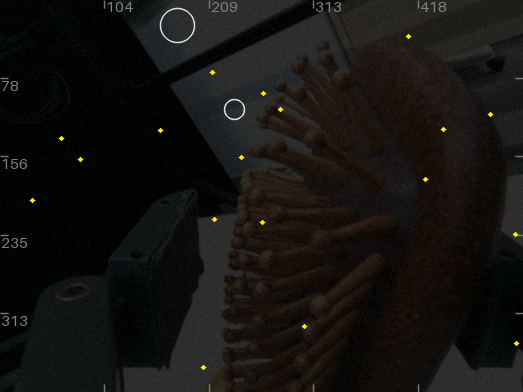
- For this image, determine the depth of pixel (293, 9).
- 92 centimeters.
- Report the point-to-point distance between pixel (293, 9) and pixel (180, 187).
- 84 centimeters.
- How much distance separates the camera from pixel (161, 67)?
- 154 centimeters.
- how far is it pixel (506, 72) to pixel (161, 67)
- 140 centimeters.
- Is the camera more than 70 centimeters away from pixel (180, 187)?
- Yes.
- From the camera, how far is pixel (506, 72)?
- 149 centimeters.
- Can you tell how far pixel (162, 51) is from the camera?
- 149 centimeters.
